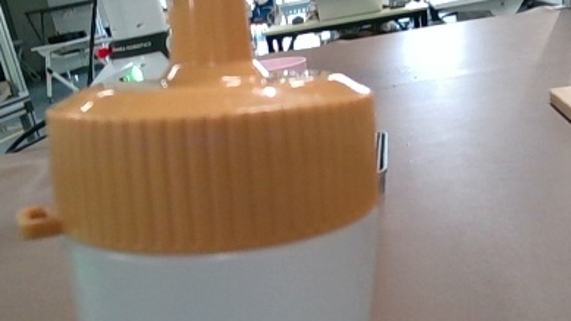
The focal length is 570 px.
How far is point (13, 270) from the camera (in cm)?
49.4
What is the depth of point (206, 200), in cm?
7.5
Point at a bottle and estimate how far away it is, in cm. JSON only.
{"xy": [215, 210], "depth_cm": 7.6}
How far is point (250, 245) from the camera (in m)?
0.077
